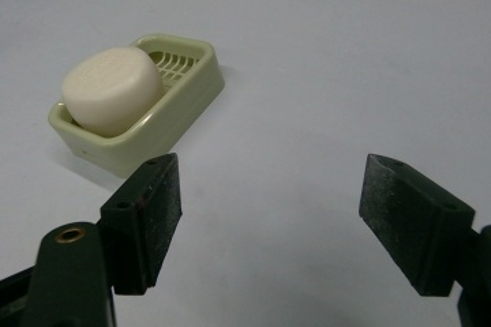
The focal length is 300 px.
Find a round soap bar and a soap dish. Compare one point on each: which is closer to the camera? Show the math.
Round soap bar: at (113, 89), depth ≈ 18.7 cm
Soap dish: at (183, 57), depth ≈ 25.7 cm
Comparison: 18.7 < 25.7
Answer: round soap bar
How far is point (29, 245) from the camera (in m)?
0.187
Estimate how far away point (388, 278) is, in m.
0.145
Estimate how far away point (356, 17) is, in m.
0.288
